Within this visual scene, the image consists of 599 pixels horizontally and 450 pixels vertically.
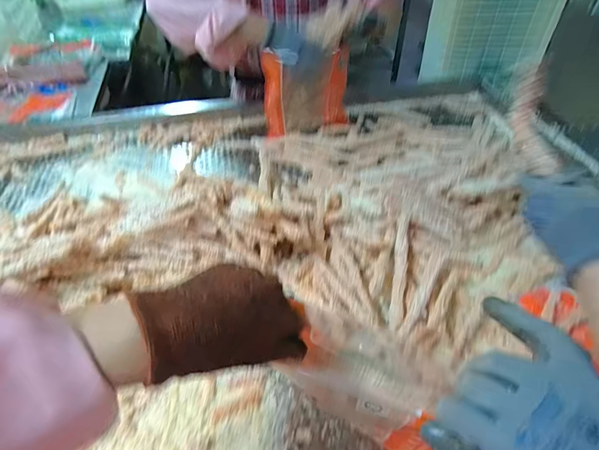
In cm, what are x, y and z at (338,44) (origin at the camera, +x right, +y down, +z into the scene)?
(8.7, -40.2, 81.7)

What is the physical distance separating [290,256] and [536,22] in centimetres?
234.0

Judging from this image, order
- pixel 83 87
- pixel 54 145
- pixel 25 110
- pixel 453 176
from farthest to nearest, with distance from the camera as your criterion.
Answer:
pixel 83 87 > pixel 25 110 > pixel 54 145 > pixel 453 176

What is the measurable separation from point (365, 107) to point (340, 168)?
0.992ft

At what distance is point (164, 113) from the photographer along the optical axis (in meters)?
1.022

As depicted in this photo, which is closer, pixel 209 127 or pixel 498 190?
pixel 498 190

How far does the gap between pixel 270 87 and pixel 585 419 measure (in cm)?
82.5

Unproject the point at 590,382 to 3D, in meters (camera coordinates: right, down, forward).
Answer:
(0.163, 0.088, 0.205)

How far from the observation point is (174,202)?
0.621 meters

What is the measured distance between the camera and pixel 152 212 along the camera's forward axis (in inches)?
24.40

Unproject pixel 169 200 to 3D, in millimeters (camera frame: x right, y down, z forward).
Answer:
(-220, -41, 620)

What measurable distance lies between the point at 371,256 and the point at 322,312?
0.454 ft

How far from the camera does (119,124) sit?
1008 mm

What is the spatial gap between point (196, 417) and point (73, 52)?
5.398ft

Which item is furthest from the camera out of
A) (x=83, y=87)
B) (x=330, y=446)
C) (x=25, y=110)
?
(x=83, y=87)

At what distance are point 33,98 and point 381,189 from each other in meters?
1.317

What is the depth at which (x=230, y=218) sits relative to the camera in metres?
0.651

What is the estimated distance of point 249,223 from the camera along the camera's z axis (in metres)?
0.641

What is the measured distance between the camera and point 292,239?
23.73 inches

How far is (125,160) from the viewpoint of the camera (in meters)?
0.935

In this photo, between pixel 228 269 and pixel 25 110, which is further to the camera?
pixel 25 110

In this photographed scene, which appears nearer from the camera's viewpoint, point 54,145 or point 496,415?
point 496,415

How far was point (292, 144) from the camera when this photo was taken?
37.35 inches
